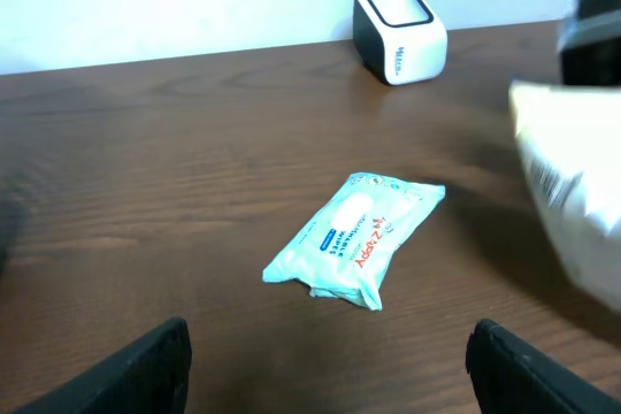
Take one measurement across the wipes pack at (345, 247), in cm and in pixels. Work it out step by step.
Actual size ≈ 10.4 cm
Endpoints: (318, 296), (386, 176)
Size in pixels = √((386 - 318)² + (296 - 176)²) = 138 px
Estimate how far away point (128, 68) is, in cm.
50.1
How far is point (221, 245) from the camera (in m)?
0.281
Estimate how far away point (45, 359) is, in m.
0.218
